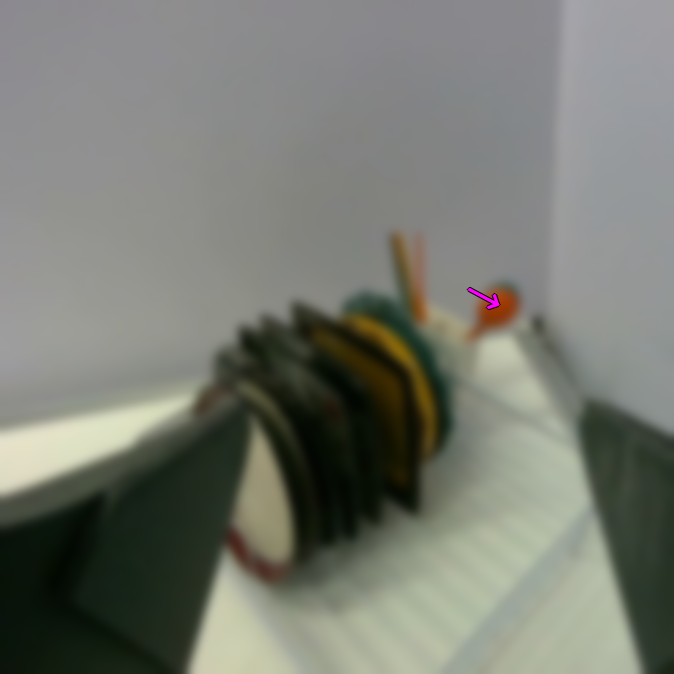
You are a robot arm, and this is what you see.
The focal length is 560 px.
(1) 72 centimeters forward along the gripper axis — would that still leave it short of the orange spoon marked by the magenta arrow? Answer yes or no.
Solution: no
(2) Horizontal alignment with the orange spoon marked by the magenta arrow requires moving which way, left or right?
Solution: Looks like right.
